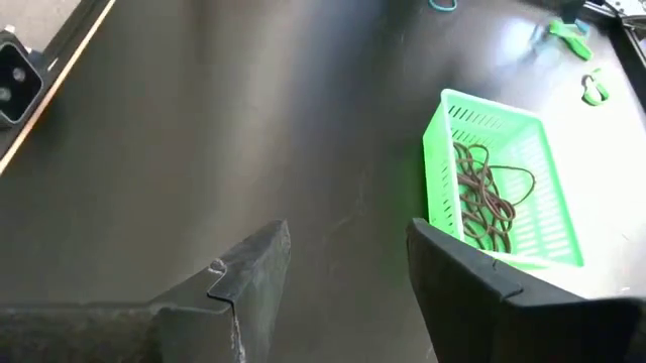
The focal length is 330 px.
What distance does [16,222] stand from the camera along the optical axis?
0.690 ft

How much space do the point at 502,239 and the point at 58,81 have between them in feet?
1.321

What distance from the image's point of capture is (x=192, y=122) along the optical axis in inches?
10.78

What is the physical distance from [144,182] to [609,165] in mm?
514

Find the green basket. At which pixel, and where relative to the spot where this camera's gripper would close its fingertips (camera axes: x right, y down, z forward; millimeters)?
[500,182], offset (166, -19, 215)

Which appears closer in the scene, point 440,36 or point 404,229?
point 404,229

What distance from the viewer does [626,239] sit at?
35.3 cm

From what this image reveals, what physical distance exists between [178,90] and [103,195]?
10.8cm

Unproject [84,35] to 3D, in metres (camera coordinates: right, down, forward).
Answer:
(-0.209, -0.129, 0.284)

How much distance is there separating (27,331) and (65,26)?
13.83 inches

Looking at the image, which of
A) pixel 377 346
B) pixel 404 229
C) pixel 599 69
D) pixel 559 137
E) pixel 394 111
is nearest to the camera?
pixel 377 346

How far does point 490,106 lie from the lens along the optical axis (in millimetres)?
301

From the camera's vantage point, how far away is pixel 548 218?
0.278 metres

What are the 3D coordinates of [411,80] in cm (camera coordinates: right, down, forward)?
(10.0, -11.7, 37.3)

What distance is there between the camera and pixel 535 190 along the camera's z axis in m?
0.295

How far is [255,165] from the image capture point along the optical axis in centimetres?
27.2

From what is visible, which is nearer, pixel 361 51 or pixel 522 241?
pixel 522 241

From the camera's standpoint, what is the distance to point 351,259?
0.259m
